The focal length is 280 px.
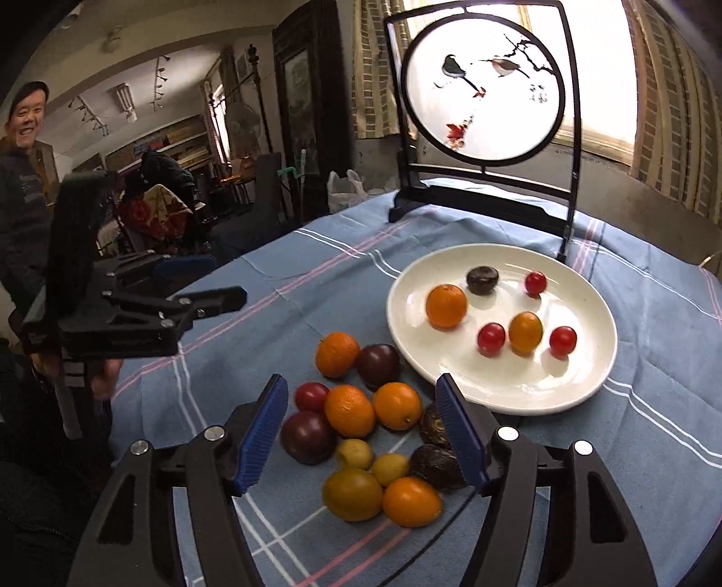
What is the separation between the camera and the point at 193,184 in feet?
7.442

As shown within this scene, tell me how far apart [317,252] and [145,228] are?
267.8cm

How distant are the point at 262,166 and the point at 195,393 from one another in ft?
6.997

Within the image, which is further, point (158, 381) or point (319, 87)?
point (319, 87)

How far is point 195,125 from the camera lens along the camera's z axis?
3.255 metres

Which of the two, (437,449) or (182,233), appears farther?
(182,233)

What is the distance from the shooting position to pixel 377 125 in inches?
42.14

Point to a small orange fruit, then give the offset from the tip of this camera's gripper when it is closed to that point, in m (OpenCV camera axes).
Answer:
(525, 332), offset (0.148, -0.013, 0.096)

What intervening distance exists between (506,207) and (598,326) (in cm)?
28.7

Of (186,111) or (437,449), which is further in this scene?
(186,111)

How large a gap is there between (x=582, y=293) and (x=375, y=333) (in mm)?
261

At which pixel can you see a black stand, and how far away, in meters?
(485, 95), 0.329 meters

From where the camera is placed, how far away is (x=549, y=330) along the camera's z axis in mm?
253

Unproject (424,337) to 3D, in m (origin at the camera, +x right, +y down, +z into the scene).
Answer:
(0.063, 0.030, 0.277)

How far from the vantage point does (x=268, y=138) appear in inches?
73.65

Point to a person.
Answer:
[25,149]

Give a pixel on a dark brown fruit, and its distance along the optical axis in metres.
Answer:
(482,279), 0.308 metres

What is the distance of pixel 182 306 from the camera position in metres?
0.141

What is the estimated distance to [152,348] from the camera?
0.387 feet

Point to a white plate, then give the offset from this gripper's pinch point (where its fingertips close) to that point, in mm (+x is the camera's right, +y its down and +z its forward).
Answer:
(582,389), offset (182, 31, 41)

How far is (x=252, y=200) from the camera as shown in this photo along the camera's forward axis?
3.127 meters

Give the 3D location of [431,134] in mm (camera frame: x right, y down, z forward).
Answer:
(128, -324, 439)
